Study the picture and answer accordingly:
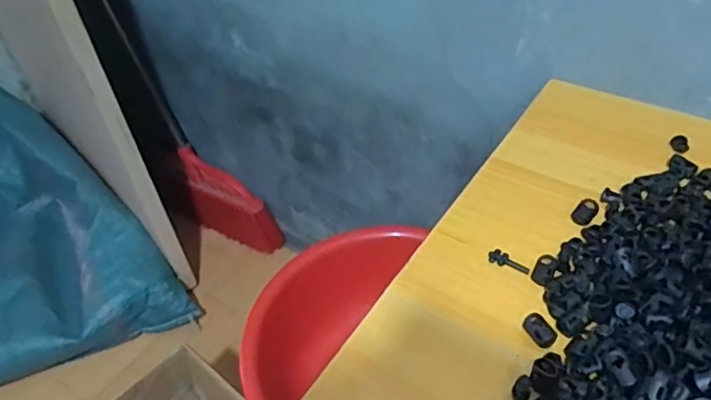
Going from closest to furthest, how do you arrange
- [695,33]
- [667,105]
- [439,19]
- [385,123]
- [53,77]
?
[695,33] → [667,105] → [439,19] → [385,123] → [53,77]

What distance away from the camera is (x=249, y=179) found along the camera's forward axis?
40.10 inches

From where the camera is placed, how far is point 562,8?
1.662 ft

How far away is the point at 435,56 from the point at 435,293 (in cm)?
31.8

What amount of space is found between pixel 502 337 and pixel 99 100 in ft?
1.973

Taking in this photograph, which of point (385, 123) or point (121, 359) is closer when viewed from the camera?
point (385, 123)

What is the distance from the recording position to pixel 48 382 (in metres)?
0.902

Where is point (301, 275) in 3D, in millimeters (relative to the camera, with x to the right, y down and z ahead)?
(-69, 96, 747)

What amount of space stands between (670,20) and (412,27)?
24.4 centimetres

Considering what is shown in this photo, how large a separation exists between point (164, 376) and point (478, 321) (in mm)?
467

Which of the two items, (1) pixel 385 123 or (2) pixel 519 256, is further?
(1) pixel 385 123

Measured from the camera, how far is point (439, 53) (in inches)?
24.04

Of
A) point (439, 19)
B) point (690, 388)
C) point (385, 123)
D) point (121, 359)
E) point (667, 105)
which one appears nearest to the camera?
point (690, 388)

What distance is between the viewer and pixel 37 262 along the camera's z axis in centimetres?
98.3

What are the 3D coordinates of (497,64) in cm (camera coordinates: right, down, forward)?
(14.2, -13.5, 58.1)

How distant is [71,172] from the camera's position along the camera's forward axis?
101.6 cm

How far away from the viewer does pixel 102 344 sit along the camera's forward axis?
0.931 meters

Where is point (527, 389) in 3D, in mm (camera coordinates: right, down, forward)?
(97, 106, 327)

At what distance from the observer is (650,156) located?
0.460 m

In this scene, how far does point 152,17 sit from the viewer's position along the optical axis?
0.872 meters

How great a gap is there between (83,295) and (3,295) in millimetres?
135

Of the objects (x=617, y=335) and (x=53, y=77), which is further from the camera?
(x=53, y=77)

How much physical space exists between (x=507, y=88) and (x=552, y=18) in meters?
0.093
